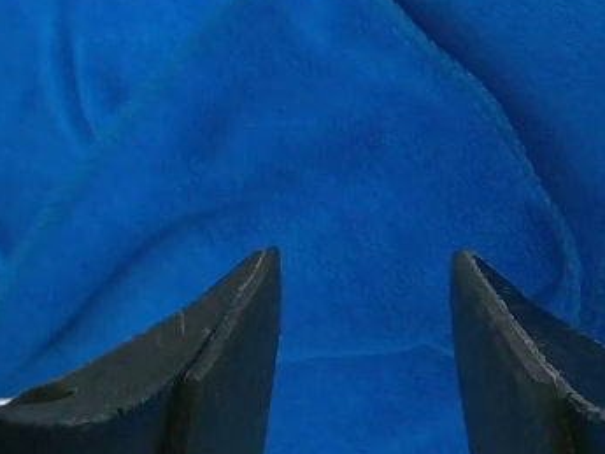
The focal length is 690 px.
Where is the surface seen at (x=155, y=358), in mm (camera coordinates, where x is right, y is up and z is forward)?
(-18, -16, 90)

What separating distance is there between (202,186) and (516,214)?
0.104 metres

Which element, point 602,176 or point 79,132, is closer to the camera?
point 602,176

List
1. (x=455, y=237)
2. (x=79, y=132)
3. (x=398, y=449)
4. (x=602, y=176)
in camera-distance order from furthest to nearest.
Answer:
(x=79, y=132)
(x=398, y=449)
(x=455, y=237)
(x=602, y=176)

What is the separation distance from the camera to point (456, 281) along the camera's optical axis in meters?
0.136

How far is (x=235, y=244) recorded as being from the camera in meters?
0.241

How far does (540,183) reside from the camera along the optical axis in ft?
0.635

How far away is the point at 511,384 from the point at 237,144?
15.9cm

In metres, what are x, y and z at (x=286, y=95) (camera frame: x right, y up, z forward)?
(-0.005, 0.042, 0.219)

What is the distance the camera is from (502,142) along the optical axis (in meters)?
0.193

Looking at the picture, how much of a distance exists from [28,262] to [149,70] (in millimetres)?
81

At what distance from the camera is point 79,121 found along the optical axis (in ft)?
0.896

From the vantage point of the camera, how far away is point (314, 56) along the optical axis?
211 mm

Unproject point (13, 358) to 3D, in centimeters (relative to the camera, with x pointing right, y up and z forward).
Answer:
(-11.1, -5.0, 28.0)

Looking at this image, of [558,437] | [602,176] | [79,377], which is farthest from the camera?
[602,176]

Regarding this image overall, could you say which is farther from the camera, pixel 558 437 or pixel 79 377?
pixel 79 377

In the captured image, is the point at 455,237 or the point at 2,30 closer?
the point at 455,237

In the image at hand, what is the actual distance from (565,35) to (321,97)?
75 mm

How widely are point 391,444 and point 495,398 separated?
166 millimetres

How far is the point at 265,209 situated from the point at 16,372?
0.128 metres

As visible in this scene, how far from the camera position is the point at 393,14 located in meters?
0.192

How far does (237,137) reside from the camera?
228 millimetres

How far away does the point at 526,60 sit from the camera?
0.609 feet
